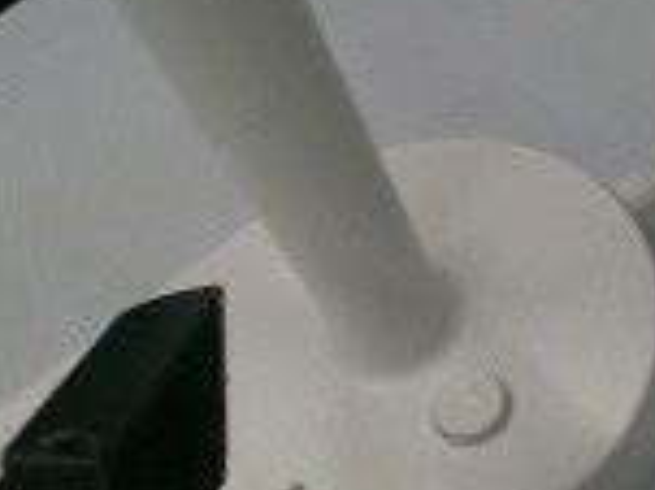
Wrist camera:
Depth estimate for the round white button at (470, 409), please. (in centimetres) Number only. 16.6
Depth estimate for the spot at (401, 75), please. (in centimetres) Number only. 27.7
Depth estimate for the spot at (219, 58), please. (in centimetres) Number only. 12.3
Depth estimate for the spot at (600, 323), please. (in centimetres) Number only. 16.9
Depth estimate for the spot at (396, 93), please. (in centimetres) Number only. 27.3
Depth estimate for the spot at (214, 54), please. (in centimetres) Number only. 12.3
